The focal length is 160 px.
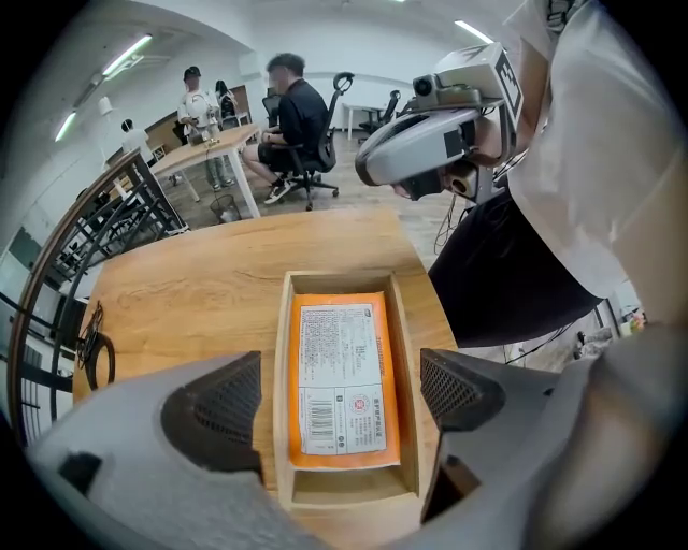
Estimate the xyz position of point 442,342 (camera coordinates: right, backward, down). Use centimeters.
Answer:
(15.0, -21.5, 10.4)

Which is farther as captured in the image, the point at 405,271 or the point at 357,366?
the point at 405,271

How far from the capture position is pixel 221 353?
0.184 metres

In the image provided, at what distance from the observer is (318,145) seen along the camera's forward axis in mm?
1064

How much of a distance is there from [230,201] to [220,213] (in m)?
0.153

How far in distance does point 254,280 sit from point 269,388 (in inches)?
6.43

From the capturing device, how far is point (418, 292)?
25.5cm

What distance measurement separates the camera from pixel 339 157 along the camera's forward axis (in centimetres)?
237.8

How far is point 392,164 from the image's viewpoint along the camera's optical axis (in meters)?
0.097

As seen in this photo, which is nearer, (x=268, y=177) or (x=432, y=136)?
(x=432, y=136)

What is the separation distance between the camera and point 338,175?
2010 millimetres

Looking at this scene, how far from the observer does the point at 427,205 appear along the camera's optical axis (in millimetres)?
1787

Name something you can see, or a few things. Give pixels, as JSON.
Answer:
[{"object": "narrow wooden container", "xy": [283, 376]}, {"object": "orange packet", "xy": [340, 376]}]

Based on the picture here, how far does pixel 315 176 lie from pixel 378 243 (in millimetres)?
1869

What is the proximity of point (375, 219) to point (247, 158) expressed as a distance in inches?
64.84

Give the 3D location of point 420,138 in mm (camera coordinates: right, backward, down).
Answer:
(51, -83, -92)

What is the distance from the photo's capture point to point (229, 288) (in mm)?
236

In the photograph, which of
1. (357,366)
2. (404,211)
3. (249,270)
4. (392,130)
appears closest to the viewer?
(392,130)
